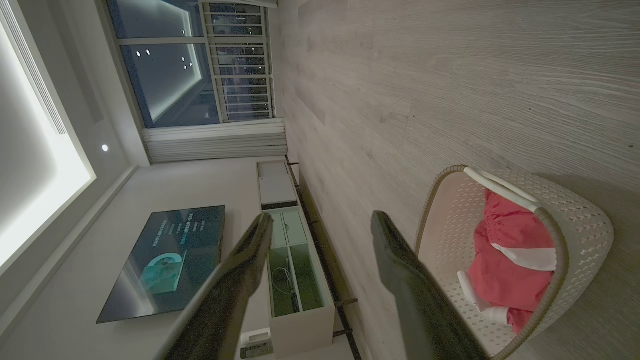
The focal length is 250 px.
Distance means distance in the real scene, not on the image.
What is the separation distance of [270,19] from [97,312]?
12.359 feet

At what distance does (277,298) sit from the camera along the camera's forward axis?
5.487 ft

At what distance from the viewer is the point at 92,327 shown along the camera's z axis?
157.7 cm

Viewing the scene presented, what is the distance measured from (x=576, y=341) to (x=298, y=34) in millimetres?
2529

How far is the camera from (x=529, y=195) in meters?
0.314

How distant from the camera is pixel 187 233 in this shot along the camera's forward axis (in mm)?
2237

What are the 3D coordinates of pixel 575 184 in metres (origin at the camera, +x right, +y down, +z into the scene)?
(0.393, 0.006, 0.369)

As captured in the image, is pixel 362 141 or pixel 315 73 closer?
pixel 362 141

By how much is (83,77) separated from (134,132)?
87.4 centimetres

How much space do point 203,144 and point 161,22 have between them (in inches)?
69.21

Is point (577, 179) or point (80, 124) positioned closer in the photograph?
point (577, 179)

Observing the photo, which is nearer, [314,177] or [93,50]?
[314,177]

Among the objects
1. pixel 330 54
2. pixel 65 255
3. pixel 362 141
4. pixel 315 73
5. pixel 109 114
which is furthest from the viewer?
pixel 109 114

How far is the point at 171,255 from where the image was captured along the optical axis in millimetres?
2012

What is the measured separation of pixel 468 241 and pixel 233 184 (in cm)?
299.9

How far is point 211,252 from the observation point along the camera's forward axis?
6.660 ft

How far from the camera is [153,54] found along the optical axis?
3516mm

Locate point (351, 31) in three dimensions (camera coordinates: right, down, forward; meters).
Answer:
(0.145, -0.674, 1.120)

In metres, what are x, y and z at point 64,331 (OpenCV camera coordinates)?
(-1.673, 0.995, 1.545)

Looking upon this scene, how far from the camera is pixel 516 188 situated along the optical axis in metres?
0.321

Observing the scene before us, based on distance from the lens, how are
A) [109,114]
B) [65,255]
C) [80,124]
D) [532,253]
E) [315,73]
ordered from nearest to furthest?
[532,253] < [315,73] < [65,255] < [80,124] < [109,114]

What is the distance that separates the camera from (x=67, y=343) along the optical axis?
148.0 centimetres

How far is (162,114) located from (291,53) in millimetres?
2450
